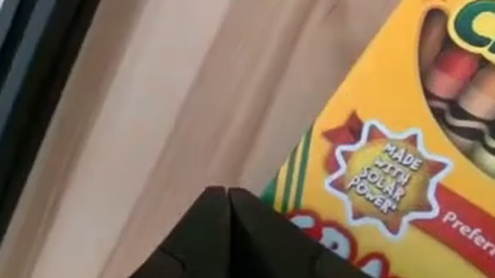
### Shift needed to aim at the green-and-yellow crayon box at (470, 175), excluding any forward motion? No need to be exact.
Move 43 mm to the right and 17 mm up.

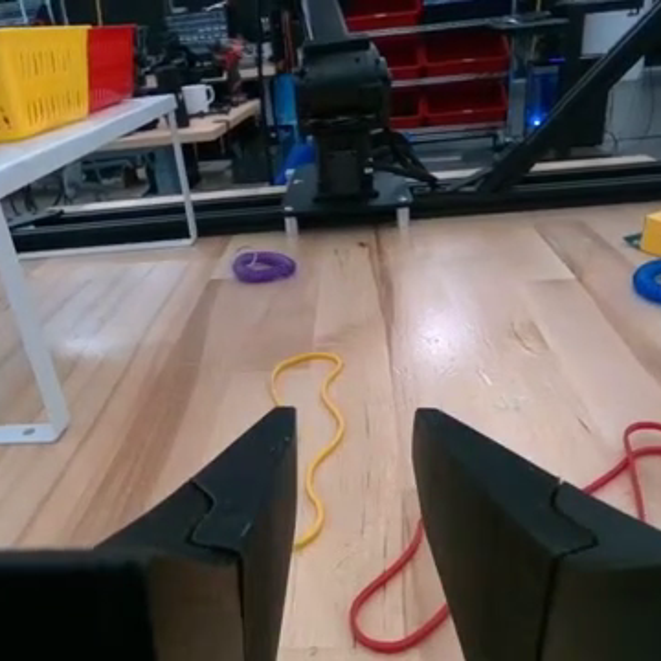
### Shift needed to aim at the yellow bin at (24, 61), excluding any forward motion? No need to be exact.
Move 169 mm to the left and 87 mm up.

